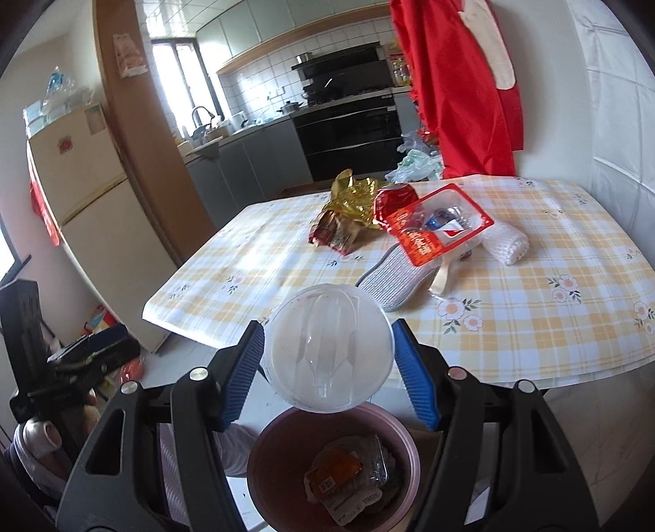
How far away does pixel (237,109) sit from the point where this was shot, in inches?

~98.8 in

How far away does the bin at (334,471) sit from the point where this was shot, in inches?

~14.7 in

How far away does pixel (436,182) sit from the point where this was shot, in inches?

~25.7 in

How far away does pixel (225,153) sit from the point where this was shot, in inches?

~65.9 in

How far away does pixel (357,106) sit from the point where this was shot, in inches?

~69.3 in

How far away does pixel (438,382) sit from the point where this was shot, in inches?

~2.7 in

